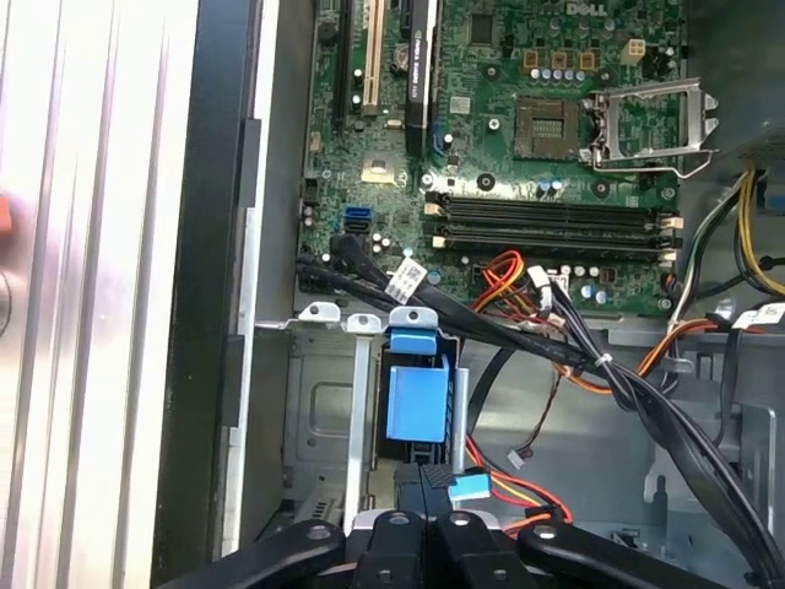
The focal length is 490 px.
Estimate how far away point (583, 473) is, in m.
0.324
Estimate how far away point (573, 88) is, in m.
0.320
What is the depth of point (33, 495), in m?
0.339
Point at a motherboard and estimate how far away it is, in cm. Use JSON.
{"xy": [481, 128], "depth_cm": 32.2}
